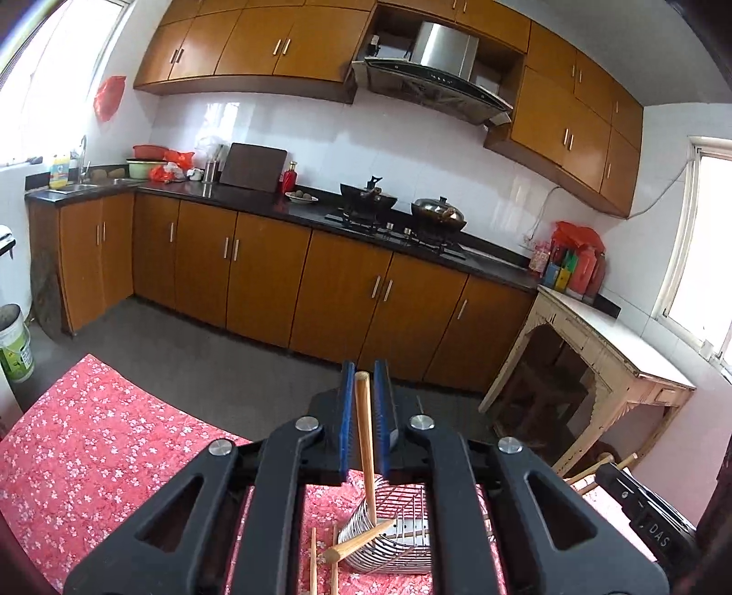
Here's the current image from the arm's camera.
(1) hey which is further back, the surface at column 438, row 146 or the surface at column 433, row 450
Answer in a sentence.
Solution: Ranking the surface at column 438, row 146 and the surface at column 433, row 450 by depth, the farther comes out as the surface at column 438, row 146.
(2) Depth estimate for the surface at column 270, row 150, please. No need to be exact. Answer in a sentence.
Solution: The surface at column 270, row 150 is at a depth of 1.6 metres.
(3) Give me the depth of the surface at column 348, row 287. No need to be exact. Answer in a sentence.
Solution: Along the camera's viewing axis, the surface at column 348, row 287 is 1.3 metres out.
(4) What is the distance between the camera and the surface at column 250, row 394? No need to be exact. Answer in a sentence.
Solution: The distance between the camera and the surface at column 250, row 394 comes out to 1.2 metres.
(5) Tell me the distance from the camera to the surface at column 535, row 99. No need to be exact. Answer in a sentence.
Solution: The camera is separated from the surface at column 535, row 99 by 1.1 metres.
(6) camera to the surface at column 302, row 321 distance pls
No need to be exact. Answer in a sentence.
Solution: The distance between the camera and the surface at column 302, row 321 comes out to 1.4 metres.
